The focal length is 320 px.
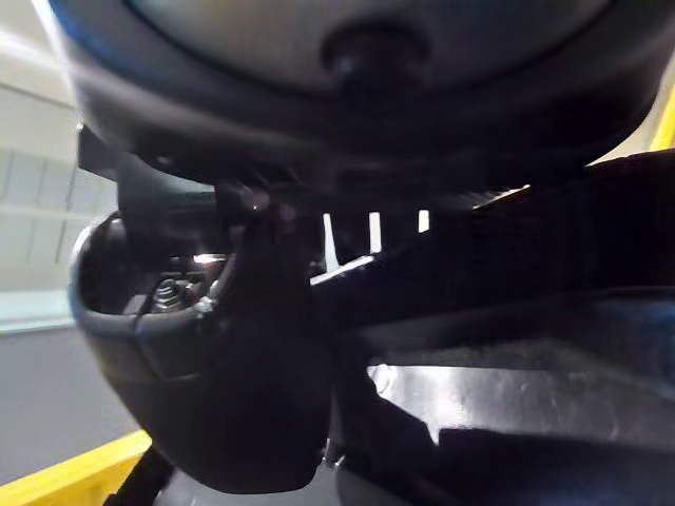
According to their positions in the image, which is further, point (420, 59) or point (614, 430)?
point (614, 430)

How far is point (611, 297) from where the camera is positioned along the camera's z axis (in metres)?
0.081

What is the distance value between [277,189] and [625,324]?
0.301 ft

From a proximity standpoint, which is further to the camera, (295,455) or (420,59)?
(295,455)

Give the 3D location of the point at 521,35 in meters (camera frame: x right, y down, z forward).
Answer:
(0.029, -0.036, 0.052)

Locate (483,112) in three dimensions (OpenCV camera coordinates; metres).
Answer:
(0.027, -0.028, 0.062)

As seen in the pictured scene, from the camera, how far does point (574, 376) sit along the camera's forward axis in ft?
0.274

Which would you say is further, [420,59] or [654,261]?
[654,261]

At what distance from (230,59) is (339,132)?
22 mm

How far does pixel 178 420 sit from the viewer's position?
0.070m

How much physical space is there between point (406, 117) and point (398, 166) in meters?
0.010

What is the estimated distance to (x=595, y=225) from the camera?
8.2 centimetres

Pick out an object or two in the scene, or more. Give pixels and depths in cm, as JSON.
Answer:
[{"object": "housing", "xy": [348, 63], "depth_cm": 5.5}]

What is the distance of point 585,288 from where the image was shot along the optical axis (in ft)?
0.275

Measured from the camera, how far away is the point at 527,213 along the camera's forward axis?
0.084m

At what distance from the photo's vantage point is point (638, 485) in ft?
0.234

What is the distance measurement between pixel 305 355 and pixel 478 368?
5.1 cm

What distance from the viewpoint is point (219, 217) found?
5.3cm
